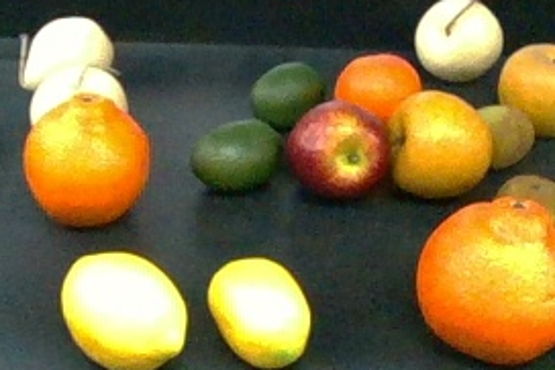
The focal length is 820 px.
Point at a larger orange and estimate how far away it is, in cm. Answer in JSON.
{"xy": [374, 82], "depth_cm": 74.8}
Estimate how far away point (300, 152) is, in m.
0.68
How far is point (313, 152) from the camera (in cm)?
67.4
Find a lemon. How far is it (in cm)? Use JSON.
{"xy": [125, 311], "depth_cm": 49.7}
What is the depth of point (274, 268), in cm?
54.5
